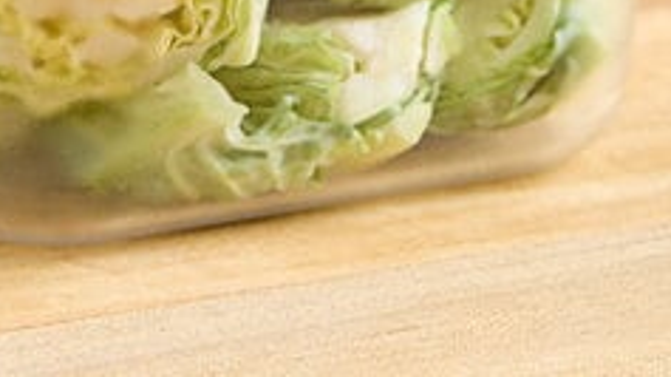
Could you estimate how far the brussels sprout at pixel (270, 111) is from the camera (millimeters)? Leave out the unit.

752

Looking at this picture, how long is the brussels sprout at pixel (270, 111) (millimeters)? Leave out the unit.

55

